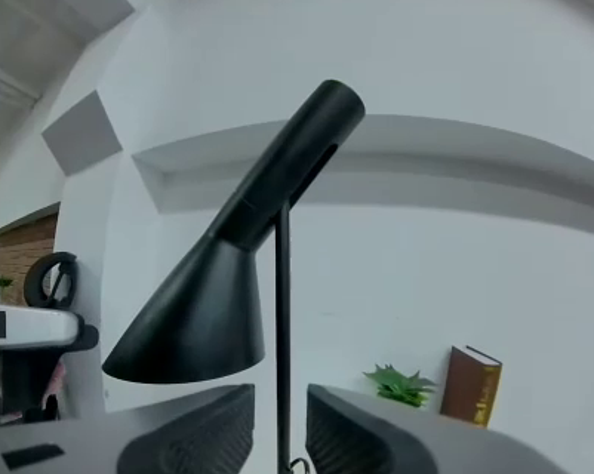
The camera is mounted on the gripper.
Measured from the camera, the point at (236, 178) sits behind the stem at (280, 339) by five hundred twenty-eight millimetres.
The camera sees the point at (359, 399) at a depth of seventy-nine millimetres.
The point at (168, 169) and the stem at (280, 339) are seven hundred seventy-four millimetres apart.
The photo places the point at (354, 166) at a depth of six hundred sixteen millimetres.
From the lens, the point at (396, 234) is about five hundred fifty-six millimetres away.
Taking depth into account, the point at (236, 178) and the point at (396, 234) are four hundred eighty-seven millimetres apart.
